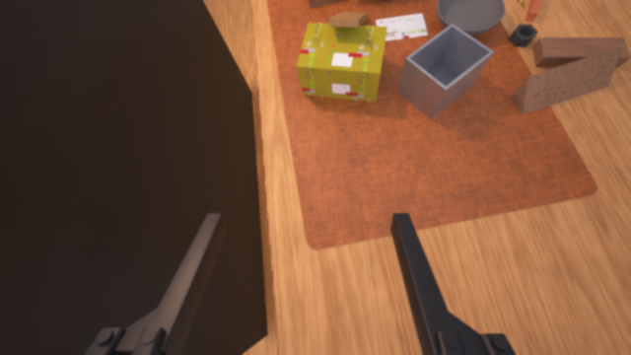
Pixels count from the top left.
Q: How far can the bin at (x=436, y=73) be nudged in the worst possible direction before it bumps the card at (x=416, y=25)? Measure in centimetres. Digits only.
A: 6.0
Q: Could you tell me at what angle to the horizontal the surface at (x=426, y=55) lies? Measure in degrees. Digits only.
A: 90
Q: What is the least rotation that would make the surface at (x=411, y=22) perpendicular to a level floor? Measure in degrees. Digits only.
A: 90
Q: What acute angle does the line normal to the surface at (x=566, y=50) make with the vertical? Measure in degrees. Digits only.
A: 0
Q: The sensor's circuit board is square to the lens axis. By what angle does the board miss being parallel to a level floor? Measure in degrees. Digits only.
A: 21
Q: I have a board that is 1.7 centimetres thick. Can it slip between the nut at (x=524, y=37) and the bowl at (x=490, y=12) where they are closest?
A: Yes.
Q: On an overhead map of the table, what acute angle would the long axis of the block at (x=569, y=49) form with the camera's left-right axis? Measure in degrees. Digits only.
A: 7
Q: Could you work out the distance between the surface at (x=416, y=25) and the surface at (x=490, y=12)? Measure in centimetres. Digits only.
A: 12.4
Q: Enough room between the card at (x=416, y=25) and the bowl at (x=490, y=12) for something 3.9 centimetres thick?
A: No.
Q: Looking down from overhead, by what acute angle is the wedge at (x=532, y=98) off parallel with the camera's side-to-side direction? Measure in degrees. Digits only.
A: 16
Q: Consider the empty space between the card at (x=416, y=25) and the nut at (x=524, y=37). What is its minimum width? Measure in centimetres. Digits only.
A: 13.2
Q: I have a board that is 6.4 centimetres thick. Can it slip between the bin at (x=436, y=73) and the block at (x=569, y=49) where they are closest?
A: Yes.
